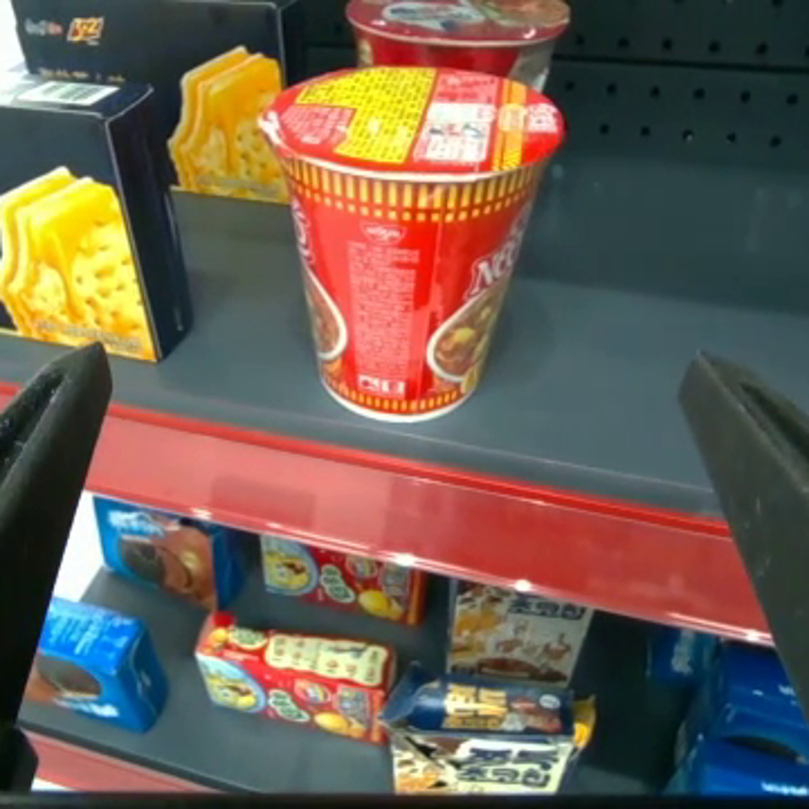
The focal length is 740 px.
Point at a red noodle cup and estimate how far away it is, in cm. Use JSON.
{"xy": [414, 147], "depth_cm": 20.6}
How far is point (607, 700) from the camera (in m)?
0.583
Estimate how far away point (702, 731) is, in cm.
47.5
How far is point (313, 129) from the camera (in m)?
0.217
